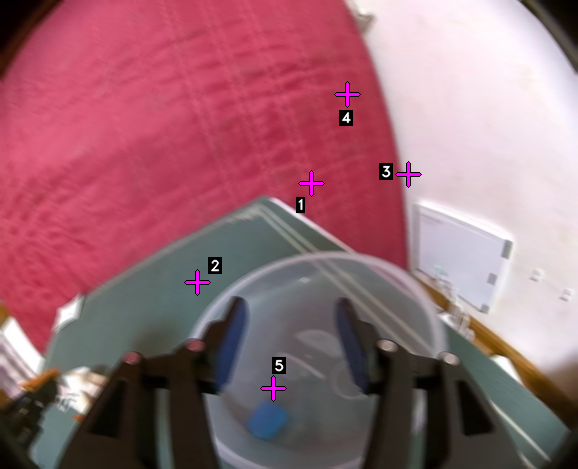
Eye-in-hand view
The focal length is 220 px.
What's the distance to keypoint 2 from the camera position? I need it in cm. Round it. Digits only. 34
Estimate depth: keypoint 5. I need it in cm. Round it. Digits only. 17
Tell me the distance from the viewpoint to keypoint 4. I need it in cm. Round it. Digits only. 55
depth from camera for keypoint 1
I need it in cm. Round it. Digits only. 61
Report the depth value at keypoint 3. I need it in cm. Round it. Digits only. 72
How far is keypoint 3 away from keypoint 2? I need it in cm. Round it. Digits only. 78
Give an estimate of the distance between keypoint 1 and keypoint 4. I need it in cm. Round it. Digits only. 31
